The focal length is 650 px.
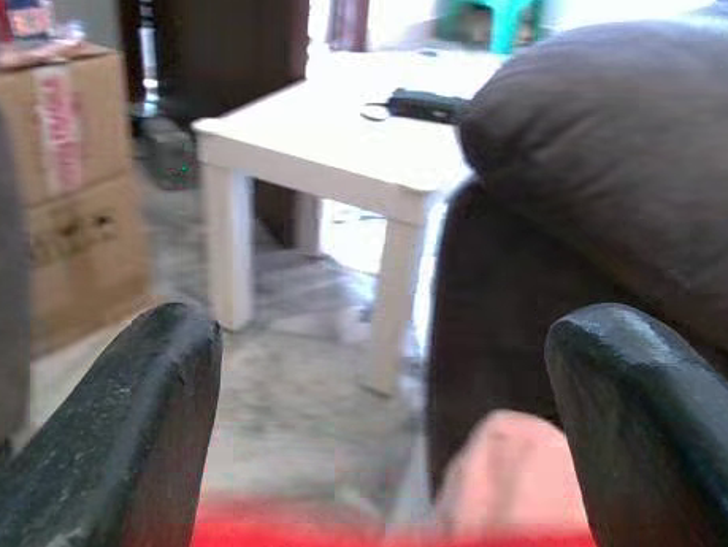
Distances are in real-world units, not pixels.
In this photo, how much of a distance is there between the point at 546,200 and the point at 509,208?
4.0 cm

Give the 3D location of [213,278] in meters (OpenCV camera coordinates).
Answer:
(-0.230, 0.007, 0.969)

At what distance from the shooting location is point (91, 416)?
0.065 m

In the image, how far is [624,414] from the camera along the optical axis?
7.6cm

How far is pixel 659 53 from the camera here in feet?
1.381

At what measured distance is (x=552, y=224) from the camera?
16.51 inches

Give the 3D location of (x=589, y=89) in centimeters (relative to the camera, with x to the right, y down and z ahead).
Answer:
(13.5, -11.1, 39.4)

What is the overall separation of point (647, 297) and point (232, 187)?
61.2 cm

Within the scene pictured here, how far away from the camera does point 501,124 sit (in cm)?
41.6

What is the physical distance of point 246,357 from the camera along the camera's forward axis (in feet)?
3.173

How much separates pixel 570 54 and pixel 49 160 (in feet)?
2.240

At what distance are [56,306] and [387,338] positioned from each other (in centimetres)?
47.7

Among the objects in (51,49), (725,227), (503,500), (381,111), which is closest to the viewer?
(725,227)

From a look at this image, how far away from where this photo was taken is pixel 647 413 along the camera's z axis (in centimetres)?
7.1

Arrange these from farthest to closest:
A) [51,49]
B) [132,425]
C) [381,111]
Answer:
1. [381,111]
2. [51,49]
3. [132,425]

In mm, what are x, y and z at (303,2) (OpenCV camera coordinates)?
(-95, -423, 1010)

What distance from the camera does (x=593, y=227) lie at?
1.294 ft

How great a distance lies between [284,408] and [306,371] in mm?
82

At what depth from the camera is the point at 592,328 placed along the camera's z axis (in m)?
0.091

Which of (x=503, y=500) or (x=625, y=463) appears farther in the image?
(x=503, y=500)

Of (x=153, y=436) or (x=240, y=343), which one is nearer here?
(x=153, y=436)

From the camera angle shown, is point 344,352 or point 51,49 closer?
point 51,49
